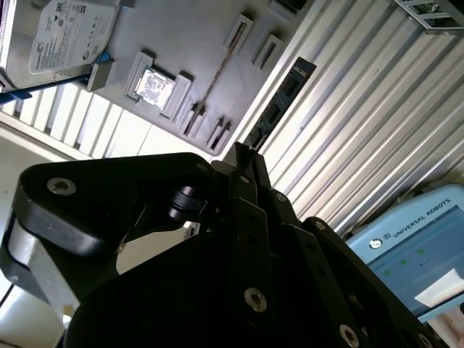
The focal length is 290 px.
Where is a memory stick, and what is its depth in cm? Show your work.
Pixel: (281, 103)
Edge pixels: (251, 146), (307, 61)
Size in the image = √((307 − 251)² + (146 − 61)²) = 102 px
Actual size ≈ 5.1 cm
Distance from the camera = focal length × actual size ÷ size in the image = 290 × 5.1 ÷ 102 = 14.5 cm
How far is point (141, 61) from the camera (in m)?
0.311
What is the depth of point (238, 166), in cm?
13.3
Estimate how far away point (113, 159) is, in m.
0.087
